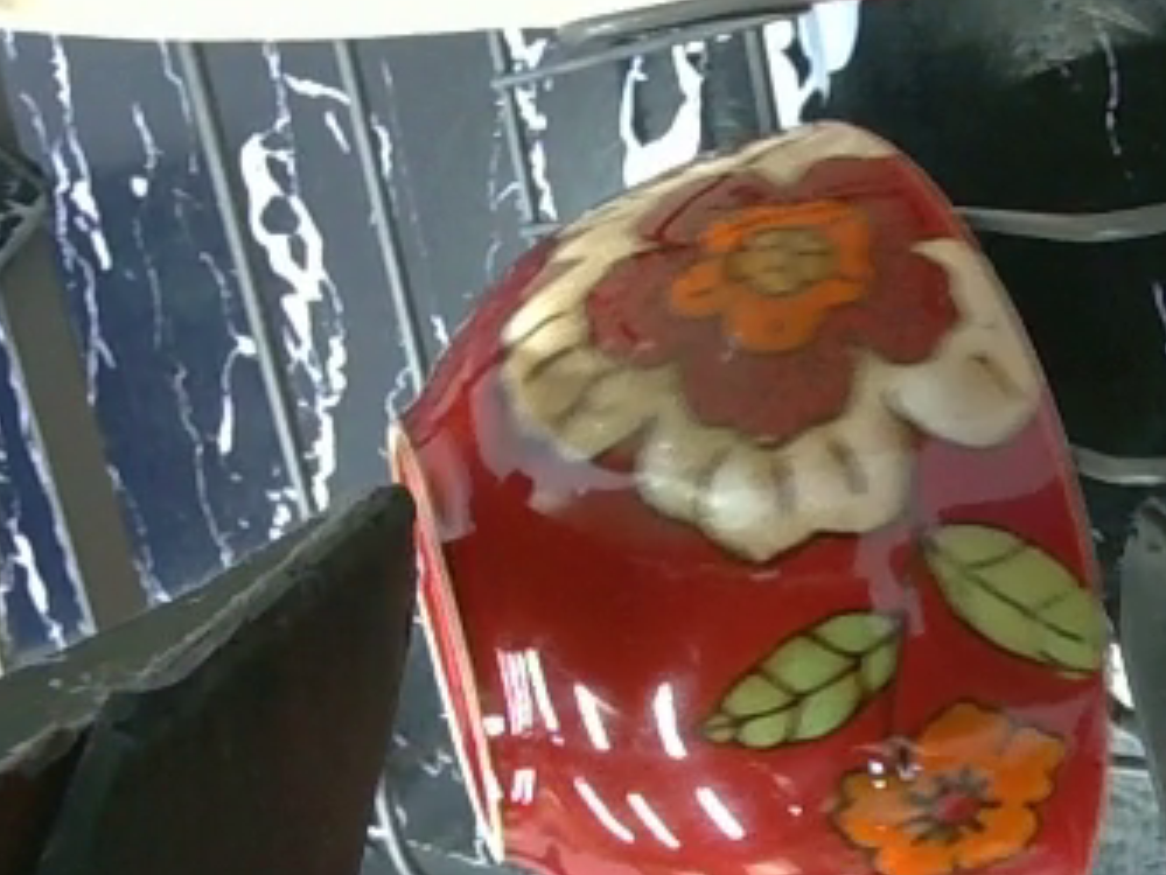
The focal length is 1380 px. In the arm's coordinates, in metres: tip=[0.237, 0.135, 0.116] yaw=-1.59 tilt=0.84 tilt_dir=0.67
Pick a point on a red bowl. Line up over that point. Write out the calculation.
Red bowl: at (761, 579)
Spot straight below the gripper: (753, 529)
Gap right in the image ≈ 0.005 m
Gap up in the image ≈ -0.003 m
Image right, in the arm's axes = (cos(yaw), sin(yaw)) = (cos(-1.59), sin(-1.59)) = (-0.019, -1.000)
Image up, in the arm's axes = (-sin(yaw), cos(yaw)) = (1.000, -0.019)
Move = gap right * image right + gap up * image up = 0.005 * (-0.019, -1.000) + (-0.003) * (1.000, -0.019) = (-0.003, -0.005) m
New position = tip + move = (0.237, 0.135) + (-0.003, -0.005) = (0.234, 0.130) m
Distance to move = sqrt((-0.003)^2 + (-0.005)^2) = 0.006 m
Already lined up (within 0.02 m)? 0.006 < 0.02, so yes
